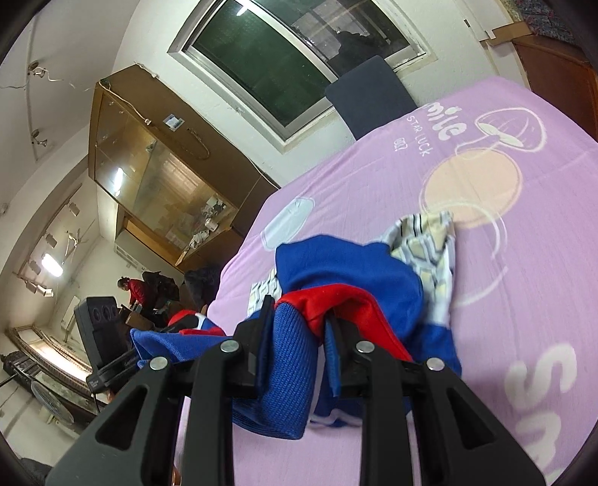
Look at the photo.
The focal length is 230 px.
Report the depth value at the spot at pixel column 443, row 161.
~0.307 m
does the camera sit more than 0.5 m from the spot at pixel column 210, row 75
yes
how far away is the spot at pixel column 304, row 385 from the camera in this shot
~0.080 m
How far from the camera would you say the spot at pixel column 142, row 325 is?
~2.336 m
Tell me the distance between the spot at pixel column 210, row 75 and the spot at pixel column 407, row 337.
~1.703 m
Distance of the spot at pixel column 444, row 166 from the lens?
~0.298 m
